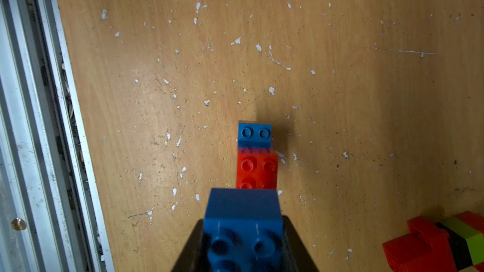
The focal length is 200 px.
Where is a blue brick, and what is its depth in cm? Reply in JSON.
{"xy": [243, 221], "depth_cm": 7.7}
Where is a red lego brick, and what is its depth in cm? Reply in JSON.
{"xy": [419, 257], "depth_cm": 22.8}
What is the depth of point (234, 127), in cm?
24.8
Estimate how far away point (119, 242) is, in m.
0.264
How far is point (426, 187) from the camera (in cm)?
25.3
